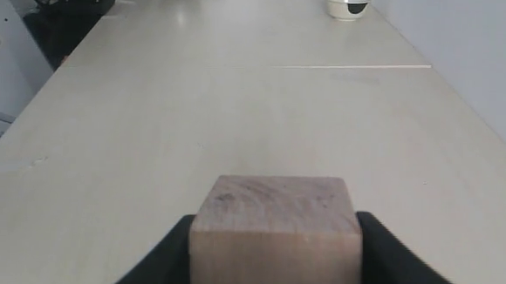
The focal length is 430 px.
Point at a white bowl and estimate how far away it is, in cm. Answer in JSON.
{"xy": [347, 5], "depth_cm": 107.0}
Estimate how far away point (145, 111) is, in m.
0.673
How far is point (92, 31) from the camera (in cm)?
98.2
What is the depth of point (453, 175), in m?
0.560
